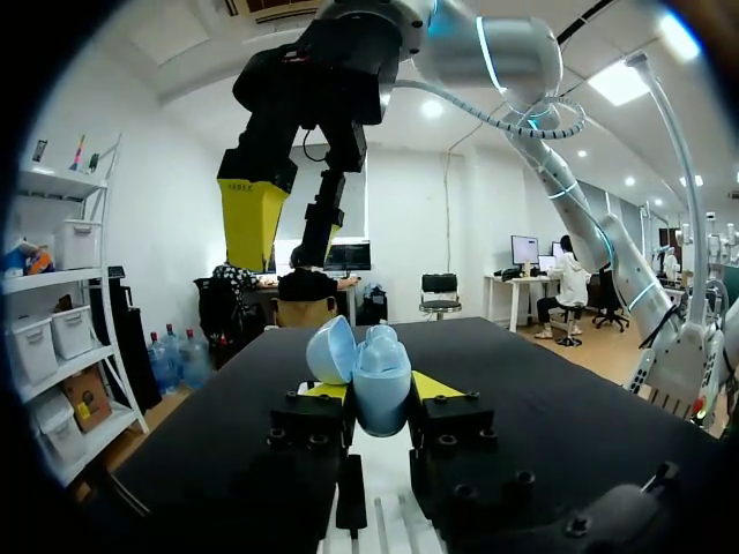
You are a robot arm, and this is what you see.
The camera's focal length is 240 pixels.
Depth comparison between the spot at pixel <284, 107> and the spot at pixel <480, 100>: which is farther? Tell me briefly.
The spot at pixel <480, 100> is more distant.
How far off is the spot at pixel <371, 455> from whoever took this picture? Answer in meters. No need to be exact. Tell me briefly.
Depth: 0.2 meters.
Which one is closer to the lens, the spot at pixel <187, 216> or the spot at pixel <545, 196>, in this image? Tell me briefly.
The spot at pixel <187, 216>, by the look of it.
Determine the distance from the spot at pixel <284, 107> to the spot at pixel <545, 196>. Answer in meters. No need to be exact. Tell me briefly.
I'd say 4.0 meters.
Let me know the depth of the spot at pixel <404, 256>. Answer in meters. No need to be exact. Tell me briefly.
It's 2.9 meters away.
what depth is the spot at pixel <350, 309> at
Answer in meters. No need to be exact. Tell me briefly.
Looks like 2.4 meters.
Determine the distance from the spot at pixel <371, 455> to the spot at pixel <350, 309>. Answer in meters. No need to be exact. Tell me briefly.
Somewhere around 2.2 meters.
